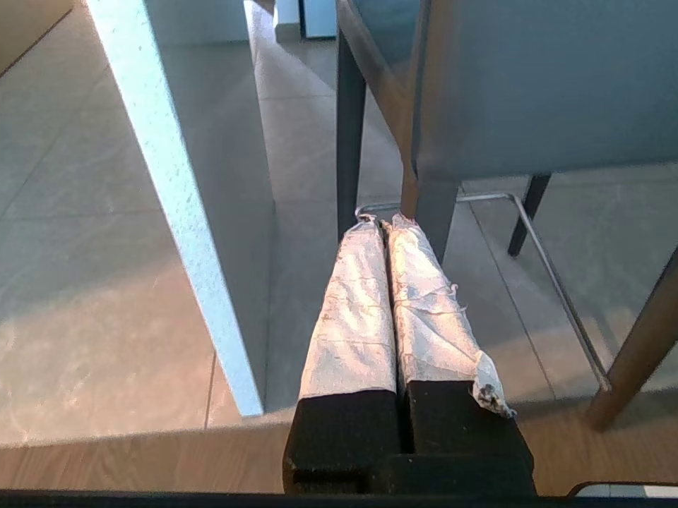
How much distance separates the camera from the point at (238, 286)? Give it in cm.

The depth is 63.6 cm.

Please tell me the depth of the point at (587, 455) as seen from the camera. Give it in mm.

Estimated at 733 mm.

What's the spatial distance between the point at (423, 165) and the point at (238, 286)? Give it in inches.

Estimated: 14.3 in.

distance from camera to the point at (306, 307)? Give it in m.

It's roughly 0.968 m from the lens.

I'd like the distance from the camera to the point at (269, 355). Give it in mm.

I'd say 885 mm.

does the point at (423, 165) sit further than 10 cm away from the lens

yes

